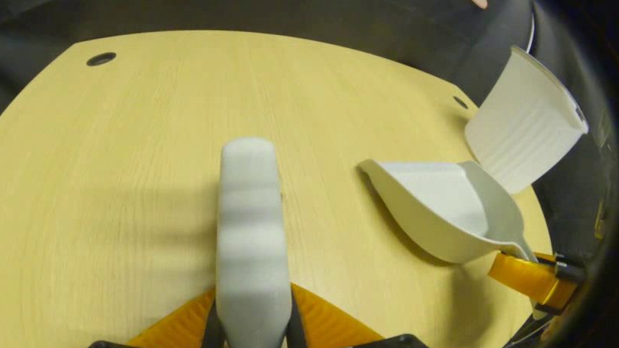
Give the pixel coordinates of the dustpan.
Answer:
(441,207)

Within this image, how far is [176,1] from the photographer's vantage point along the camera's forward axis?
1.045ft

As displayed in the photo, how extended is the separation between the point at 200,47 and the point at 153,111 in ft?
0.741

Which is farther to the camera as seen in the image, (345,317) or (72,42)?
(72,42)

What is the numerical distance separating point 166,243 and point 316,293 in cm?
13.2

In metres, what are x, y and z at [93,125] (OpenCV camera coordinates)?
(-0.244, -0.069, 0.195)

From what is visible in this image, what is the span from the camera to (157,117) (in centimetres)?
23.6

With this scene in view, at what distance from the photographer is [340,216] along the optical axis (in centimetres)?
23.8

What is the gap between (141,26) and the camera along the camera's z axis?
329mm

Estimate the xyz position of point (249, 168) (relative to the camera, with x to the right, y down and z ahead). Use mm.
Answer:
(-38, -4, 152)

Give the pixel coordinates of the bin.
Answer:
[526,123]

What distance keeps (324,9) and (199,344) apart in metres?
0.656

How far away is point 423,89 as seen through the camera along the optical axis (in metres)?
0.584

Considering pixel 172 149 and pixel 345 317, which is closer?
pixel 345 317

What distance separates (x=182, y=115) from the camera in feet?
0.820

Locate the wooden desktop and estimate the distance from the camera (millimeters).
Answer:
[83,191], 151 millimeters

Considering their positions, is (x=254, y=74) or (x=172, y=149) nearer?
(x=172, y=149)

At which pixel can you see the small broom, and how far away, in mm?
(251, 230), 126 mm

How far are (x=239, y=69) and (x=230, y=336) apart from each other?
39.5cm

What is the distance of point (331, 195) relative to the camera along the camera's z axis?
0.250 m

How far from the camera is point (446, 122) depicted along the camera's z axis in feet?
1.618
